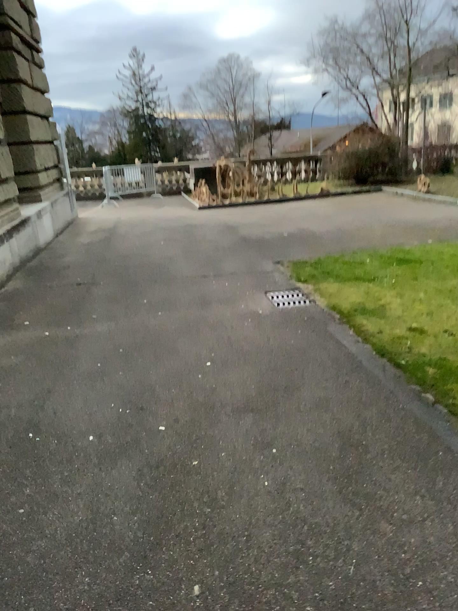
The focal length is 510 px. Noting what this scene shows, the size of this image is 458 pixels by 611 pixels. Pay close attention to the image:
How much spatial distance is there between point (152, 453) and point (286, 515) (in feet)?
2.58

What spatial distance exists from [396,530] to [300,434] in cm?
76

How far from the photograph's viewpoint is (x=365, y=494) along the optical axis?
7.16 ft

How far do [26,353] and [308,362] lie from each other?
2104mm

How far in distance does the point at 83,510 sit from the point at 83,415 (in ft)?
2.75

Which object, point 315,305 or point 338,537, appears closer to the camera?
point 338,537

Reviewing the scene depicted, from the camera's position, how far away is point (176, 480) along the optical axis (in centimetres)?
234

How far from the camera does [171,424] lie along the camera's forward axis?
2811 millimetres

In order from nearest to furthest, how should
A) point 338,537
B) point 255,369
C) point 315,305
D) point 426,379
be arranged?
point 338,537
point 426,379
point 255,369
point 315,305

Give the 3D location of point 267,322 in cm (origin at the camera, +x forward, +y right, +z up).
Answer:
(429, 33, -20)

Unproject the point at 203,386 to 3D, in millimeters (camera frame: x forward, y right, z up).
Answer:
(3230, -161, -559)

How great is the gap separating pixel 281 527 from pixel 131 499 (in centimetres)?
67

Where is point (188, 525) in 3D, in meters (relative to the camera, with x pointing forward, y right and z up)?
(2.06, -0.16, -0.92)

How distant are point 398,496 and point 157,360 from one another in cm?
197

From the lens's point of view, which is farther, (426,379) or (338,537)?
(426,379)

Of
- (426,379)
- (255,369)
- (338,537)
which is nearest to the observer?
(338,537)

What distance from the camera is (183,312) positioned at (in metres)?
4.61

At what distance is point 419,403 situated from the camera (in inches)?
113

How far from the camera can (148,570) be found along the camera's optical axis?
186 cm

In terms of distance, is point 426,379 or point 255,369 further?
point 255,369

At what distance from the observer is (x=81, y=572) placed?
1.86 meters

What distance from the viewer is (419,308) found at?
4242 mm

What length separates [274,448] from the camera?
8.34 ft
